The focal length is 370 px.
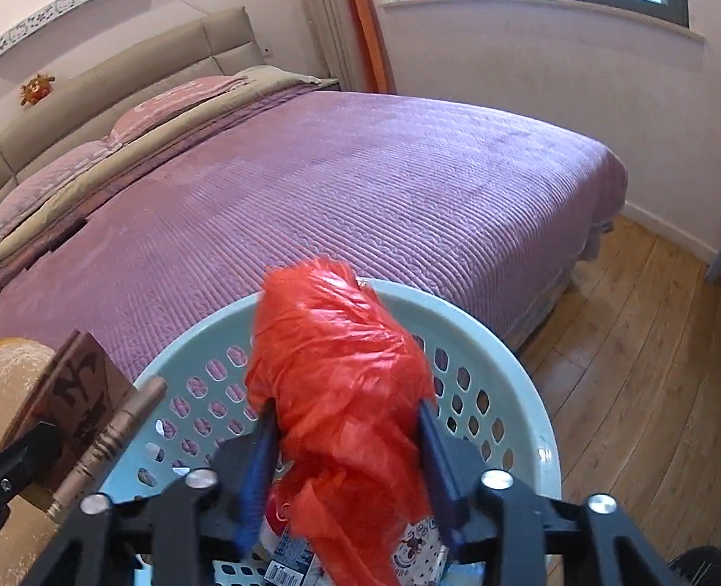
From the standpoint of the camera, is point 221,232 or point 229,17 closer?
point 221,232

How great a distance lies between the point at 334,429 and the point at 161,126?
5.407 ft

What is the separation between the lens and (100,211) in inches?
43.94

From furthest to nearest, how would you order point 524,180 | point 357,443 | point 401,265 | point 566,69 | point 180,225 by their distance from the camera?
point 566,69 > point 180,225 > point 524,180 > point 401,265 > point 357,443

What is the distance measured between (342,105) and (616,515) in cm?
141.0

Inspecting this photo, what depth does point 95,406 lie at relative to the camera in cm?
13.6

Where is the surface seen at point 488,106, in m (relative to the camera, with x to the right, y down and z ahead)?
(0.644, -0.950, 1.604)

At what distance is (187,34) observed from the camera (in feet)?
5.090

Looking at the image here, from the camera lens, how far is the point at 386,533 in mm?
99

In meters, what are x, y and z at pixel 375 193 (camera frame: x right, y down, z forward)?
(0.030, -0.190, 0.688)

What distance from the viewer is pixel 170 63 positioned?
1.572 meters

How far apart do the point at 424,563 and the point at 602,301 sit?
1084 millimetres

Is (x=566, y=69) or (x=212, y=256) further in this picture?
(x=566, y=69)

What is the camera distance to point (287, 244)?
0.622 m

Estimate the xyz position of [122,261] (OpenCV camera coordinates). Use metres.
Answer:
(-0.569, -0.086, 0.747)

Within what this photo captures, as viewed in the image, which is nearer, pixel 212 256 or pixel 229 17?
pixel 212 256

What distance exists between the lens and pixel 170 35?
1500mm

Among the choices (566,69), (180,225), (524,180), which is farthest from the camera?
(566,69)

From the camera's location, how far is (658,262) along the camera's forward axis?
3.570ft

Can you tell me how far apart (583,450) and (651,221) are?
1138mm

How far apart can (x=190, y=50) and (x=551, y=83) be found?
1889mm

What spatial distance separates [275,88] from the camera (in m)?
1.513

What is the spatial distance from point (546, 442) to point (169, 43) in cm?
233.3
